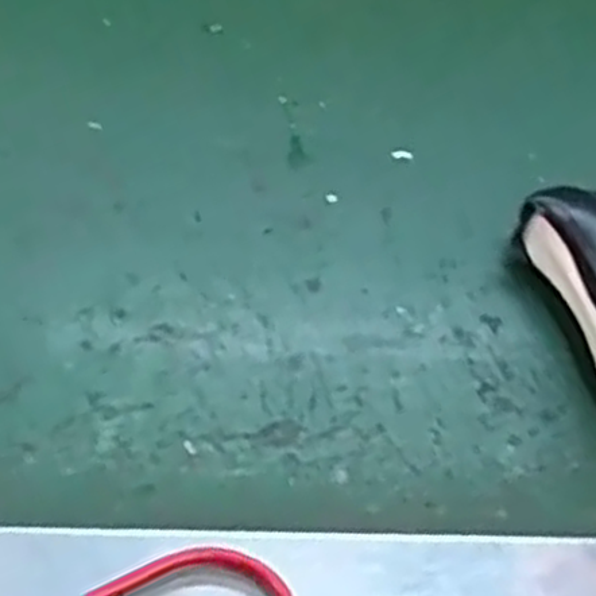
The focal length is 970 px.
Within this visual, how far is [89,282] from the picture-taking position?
0.70 meters

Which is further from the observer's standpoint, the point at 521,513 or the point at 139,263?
the point at 139,263

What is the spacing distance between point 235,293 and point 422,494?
7.65 inches

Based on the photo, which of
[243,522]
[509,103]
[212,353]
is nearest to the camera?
[243,522]

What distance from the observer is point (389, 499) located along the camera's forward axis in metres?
0.62

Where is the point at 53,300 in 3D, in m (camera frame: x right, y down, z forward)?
(-0.175, 0.001, 0.685)

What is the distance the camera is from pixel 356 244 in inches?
29.84

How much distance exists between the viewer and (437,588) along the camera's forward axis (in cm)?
56.9

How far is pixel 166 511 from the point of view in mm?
595

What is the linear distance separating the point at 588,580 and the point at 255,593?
18.6 centimetres

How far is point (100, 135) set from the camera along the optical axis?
2.593 ft

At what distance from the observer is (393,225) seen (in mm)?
773

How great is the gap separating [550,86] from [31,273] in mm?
489

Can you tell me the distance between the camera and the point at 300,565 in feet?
1.84

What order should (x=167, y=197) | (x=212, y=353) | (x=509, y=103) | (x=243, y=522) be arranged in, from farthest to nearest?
(x=509, y=103) > (x=167, y=197) > (x=212, y=353) > (x=243, y=522)

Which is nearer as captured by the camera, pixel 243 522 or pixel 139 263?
pixel 243 522

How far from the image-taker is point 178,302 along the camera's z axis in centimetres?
70.4

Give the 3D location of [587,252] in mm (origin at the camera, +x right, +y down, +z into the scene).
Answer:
(203, -34, 703)

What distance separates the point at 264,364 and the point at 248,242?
111 mm

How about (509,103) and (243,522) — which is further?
(509,103)

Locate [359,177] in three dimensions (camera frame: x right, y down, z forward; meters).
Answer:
(0.050, -0.100, 0.798)

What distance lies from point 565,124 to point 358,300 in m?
0.26

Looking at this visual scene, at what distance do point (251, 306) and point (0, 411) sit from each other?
0.626 feet
